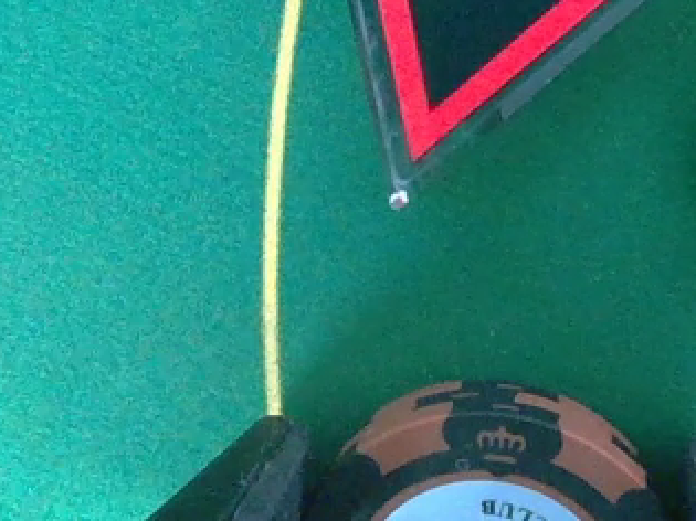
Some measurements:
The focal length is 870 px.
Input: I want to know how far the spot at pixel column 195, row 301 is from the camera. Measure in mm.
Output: It's roughly 100 mm from the lens.
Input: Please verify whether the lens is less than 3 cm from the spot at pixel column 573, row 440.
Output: No.
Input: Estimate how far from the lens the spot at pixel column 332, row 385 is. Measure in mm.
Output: 100 mm, roughly.
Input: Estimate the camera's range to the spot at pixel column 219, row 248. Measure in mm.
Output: It's about 98 mm away.
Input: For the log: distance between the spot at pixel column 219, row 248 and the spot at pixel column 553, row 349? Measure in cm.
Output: About 3.8 cm, straight-line.
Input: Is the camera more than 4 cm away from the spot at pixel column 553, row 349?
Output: Yes.
